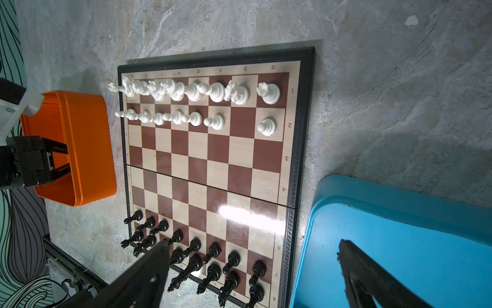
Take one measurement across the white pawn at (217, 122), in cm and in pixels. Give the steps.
True size ≈ 2.1 cm
Opposite edges: (206, 126), (224, 120)
Size in pixels = sqrt((224 - 206)^2 + (126 - 120)^2) = 19 px
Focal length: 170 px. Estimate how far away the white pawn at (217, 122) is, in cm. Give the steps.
Depth = focal length * true size / size in pixels = 170 * 2.1 / 19 = 18.8 cm
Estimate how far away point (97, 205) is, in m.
0.38
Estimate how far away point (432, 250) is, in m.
0.15
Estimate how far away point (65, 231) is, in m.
0.47
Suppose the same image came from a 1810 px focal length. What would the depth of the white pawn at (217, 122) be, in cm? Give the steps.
Depth = focal length * true size / size in pixels = 1810 * 2.1 / 19 = 200.1 cm
